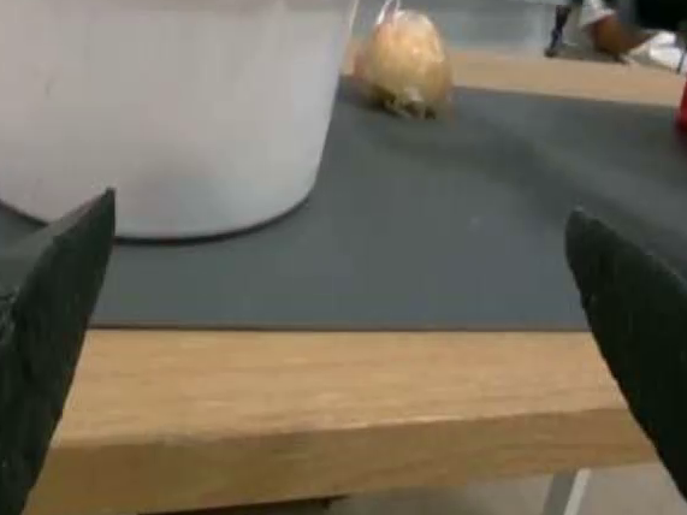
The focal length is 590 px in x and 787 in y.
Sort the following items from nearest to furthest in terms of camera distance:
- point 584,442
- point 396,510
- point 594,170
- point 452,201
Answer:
point 584,442 → point 452,201 → point 594,170 → point 396,510

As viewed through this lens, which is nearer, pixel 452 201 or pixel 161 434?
pixel 161 434

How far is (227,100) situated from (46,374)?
171 mm

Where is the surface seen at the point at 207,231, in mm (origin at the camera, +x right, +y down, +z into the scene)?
(-68, -10, 286)

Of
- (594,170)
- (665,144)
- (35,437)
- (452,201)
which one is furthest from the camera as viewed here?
(665,144)

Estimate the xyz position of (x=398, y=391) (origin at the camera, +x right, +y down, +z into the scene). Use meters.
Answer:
(0.021, 0.039, 0.234)

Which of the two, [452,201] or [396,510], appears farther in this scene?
[396,510]

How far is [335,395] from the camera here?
22.7cm

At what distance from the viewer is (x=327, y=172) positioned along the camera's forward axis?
381 mm

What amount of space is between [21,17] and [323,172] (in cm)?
20.2

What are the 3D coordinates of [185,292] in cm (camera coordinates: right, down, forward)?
(-7.0, 1.2, 25.3)

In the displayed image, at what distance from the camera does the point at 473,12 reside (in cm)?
329.2

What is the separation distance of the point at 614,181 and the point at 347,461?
1.033 feet

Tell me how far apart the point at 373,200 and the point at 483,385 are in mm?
134

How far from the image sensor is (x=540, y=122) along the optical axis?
1.855ft

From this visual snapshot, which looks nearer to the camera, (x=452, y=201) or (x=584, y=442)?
(x=584, y=442)

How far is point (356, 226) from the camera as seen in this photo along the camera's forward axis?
327 millimetres

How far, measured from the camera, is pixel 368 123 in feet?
1.57

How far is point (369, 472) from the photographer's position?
22.7 centimetres

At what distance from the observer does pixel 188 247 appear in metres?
0.28

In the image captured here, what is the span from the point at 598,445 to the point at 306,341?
0.13 m

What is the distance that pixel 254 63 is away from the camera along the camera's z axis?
25.4 cm

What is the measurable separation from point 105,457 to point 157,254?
9.8 cm
